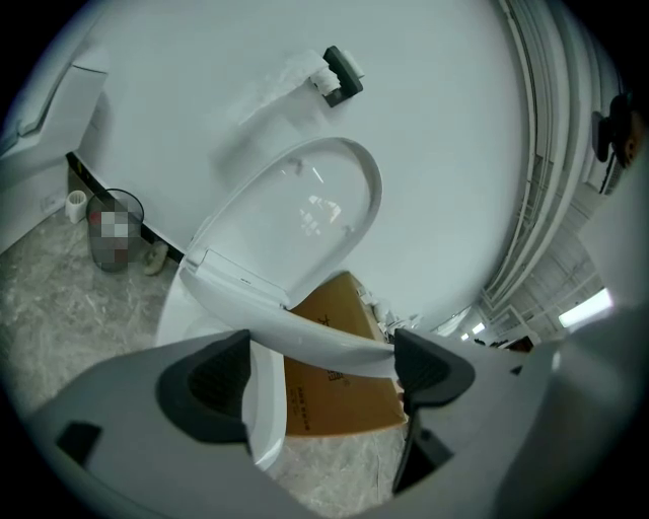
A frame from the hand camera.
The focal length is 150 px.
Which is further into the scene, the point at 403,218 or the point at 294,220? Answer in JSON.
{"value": "point at 403,218"}
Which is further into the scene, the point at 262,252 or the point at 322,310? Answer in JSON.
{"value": "point at 322,310"}
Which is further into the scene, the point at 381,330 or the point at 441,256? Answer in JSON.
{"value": "point at 441,256"}
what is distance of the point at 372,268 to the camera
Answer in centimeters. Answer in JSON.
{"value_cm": 98.0}
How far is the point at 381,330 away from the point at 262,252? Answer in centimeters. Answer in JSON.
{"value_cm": 83.5}
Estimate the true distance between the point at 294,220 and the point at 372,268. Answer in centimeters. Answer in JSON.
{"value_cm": 71.4}
